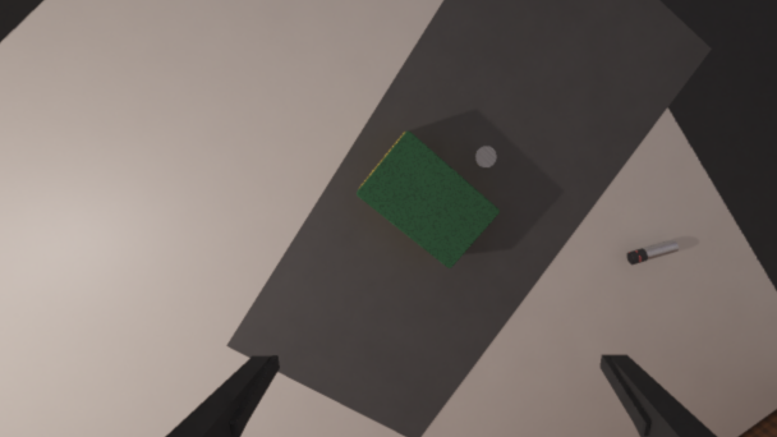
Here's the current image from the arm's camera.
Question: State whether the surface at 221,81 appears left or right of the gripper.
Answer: left

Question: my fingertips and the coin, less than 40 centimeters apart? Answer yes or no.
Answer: Yes.

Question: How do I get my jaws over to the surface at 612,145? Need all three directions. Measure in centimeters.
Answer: 17.4 right, 3.0 up, 32.6 forward

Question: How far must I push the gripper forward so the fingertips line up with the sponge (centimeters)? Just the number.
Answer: 26.3

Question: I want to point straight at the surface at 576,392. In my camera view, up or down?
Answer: down

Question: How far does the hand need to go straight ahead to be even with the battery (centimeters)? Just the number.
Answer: 31.0

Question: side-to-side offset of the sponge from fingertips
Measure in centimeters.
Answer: 1.0 left

